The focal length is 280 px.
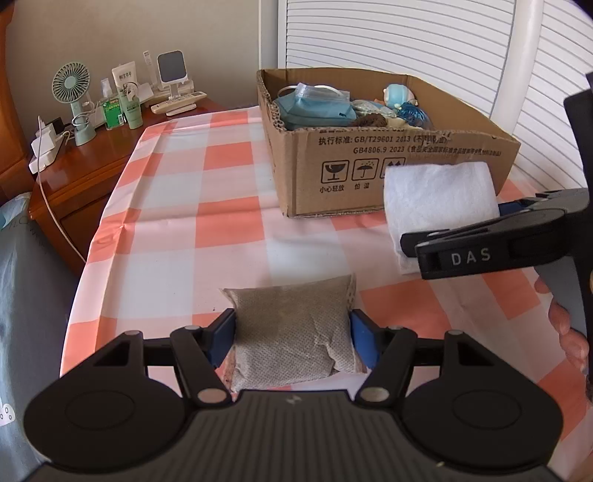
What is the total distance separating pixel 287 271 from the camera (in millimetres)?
191

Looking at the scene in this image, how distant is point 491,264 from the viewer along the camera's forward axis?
0.347 ft

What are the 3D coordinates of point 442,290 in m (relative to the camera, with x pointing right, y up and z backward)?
(0.109, -0.030, -0.179)

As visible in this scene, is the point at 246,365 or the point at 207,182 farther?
the point at 207,182

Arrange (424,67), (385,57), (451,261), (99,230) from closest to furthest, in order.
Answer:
(451,261)
(99,230)
(424,67)
(385,57)

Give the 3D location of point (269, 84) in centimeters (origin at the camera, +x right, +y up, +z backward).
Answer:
(-3.4, 23.4, -34.3)

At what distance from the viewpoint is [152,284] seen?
0.18 m

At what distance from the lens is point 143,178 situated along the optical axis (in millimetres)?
262

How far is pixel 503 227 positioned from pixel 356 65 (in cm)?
68.3

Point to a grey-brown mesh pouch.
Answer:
(293, 334)

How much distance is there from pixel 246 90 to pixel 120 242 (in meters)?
0.89

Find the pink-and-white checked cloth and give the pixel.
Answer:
(178, 230)

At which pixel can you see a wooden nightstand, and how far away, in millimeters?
(85, 174), 387 millimeters

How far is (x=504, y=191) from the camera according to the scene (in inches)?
10.48

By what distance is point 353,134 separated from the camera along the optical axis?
17.1 centimetres

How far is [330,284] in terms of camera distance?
0.15 metres

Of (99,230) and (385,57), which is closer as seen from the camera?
(99,230)

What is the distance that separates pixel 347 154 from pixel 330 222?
6.0cm

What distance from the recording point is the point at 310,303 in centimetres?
14.6

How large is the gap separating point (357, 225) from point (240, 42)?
2.877ft

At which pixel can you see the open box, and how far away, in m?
[334, 163], 0.188 m
